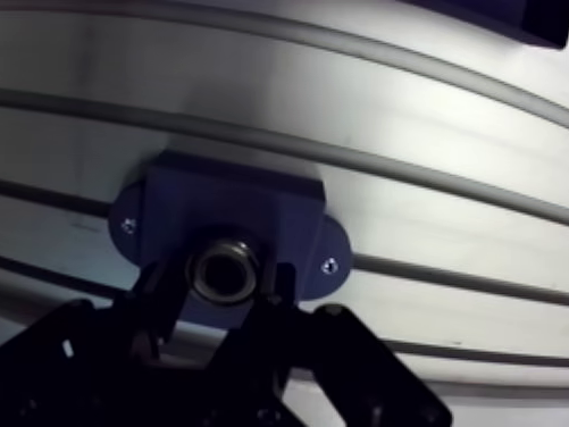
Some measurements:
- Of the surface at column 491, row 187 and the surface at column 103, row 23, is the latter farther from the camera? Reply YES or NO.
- NO
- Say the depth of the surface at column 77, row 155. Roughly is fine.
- About 195 millimetres from the camera.
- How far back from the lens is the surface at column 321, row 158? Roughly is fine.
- 198 millimetres from the camera.
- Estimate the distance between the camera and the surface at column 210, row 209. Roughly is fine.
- Its depth is about 179 millimetres.
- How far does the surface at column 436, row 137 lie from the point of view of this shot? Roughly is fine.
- Looks like 187 millimetres.
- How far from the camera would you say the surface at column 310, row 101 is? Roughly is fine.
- Its depth is about 183 millimetres.
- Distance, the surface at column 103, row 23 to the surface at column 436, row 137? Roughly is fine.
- Close to 159 millimetres.
